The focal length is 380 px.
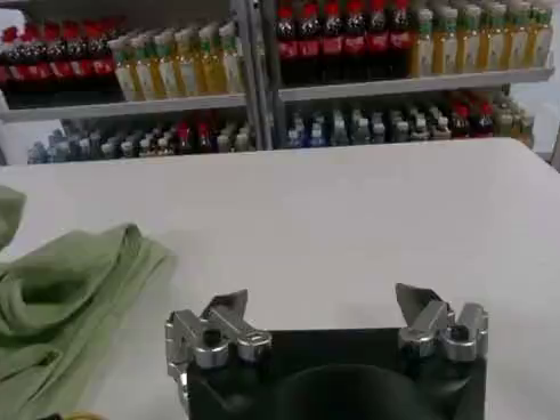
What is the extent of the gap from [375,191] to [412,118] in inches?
38.77

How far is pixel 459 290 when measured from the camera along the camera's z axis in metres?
0.298

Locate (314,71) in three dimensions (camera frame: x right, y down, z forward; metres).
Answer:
(0.117, -0.462, 1.264)

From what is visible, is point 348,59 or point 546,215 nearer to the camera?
point 546,215

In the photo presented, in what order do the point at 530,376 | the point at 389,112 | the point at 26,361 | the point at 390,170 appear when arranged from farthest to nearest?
the point at 389,112, the point at 390,170, the point at 26,361, the point at 530,376

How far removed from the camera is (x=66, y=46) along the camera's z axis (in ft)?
4.295

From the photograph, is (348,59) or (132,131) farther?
(132,131)

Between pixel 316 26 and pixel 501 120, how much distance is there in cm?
68.4

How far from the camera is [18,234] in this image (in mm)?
472

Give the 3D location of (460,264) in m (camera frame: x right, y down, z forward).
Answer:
(0.162, 0.049, 0.325)

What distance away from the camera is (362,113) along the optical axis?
4.684ft

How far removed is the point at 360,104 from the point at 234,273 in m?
1.238

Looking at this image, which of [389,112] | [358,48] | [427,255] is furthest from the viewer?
[389,112]

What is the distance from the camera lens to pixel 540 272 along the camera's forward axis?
0.302m

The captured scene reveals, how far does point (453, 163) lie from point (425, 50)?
82.8 centimetres

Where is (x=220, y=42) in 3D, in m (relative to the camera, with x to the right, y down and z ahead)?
(-0.191, -0.547, 1.268)

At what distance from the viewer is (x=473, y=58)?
3.813 feet

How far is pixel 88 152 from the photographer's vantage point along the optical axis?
1.444 meters

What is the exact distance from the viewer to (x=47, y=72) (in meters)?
1.343

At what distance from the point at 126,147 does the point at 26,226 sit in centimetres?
101.0

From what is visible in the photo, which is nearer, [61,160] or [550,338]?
[550,338]

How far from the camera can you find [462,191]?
1.431 feet

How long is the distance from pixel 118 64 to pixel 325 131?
733 millimetres
